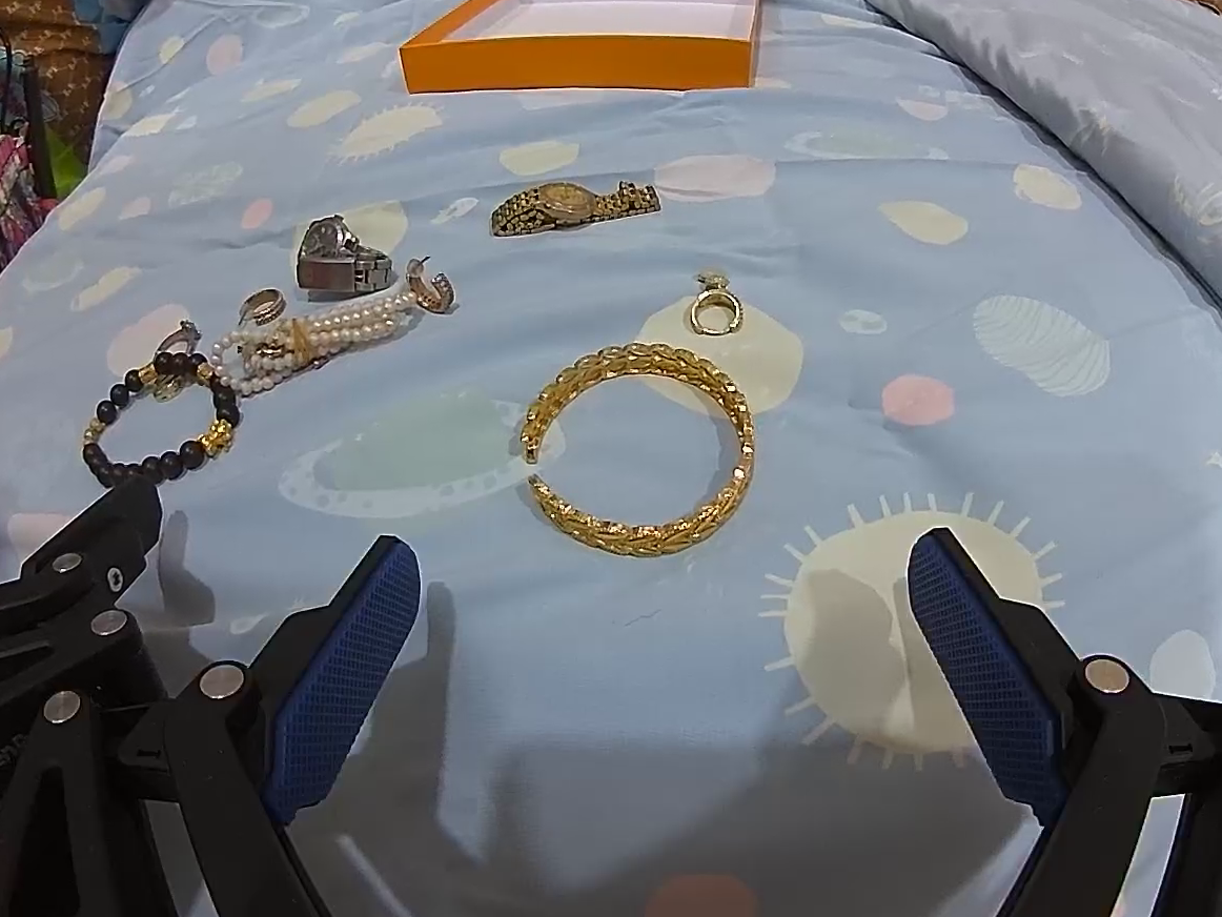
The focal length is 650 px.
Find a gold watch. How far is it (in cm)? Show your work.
Pixel: (554, 203)
Edges: (492, 214), (656, 192)
Span in the image = √((656 - 492)² + (214 - 192)²) = 165 px
Physical span ≈ 6.2 cm
Depth = focal length · physical span / span in the image = 650 · 6.2 / 165 = 24.4 cm
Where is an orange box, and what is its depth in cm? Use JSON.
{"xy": [589, 14], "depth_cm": 44.9}
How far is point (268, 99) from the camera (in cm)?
38.2
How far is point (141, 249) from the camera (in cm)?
25.0
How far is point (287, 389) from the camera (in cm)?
17.9
